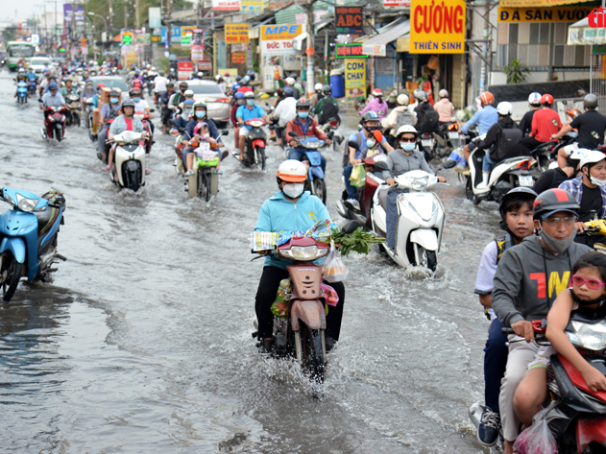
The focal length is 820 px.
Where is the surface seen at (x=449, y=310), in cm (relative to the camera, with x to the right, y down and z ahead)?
(140, 80, 783)

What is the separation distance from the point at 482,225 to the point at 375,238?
19.8ft

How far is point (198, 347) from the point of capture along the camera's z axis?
22.5 feet

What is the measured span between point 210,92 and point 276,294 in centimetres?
2451

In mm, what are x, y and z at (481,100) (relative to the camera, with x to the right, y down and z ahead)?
(3238, -2298, 14832)

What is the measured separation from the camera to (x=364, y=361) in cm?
644

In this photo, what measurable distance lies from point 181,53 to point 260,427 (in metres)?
63.1

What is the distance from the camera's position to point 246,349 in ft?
22.2

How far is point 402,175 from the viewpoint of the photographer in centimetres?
905

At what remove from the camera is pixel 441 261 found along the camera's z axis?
9765 millimetres

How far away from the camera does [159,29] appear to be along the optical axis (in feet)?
250

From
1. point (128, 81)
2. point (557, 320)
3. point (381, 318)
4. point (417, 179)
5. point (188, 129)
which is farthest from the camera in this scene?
point (128, 81)

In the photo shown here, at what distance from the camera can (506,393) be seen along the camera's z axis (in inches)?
156

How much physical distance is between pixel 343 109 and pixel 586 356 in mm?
31187

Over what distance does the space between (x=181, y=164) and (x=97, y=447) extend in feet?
39.0

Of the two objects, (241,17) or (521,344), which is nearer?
(521,344)

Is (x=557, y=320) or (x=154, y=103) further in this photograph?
(x=154, y=103)

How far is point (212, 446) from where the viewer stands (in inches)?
196

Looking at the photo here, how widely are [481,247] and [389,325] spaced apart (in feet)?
11.6

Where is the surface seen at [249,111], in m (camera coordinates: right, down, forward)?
(-1.18, -2.53, 18.04)

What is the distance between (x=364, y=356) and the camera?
6.56m

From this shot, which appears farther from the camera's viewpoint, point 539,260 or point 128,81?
point 128,81

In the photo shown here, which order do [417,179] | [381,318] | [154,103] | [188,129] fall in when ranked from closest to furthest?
[381,318] < [417,179] < [188,129] < [154,103]
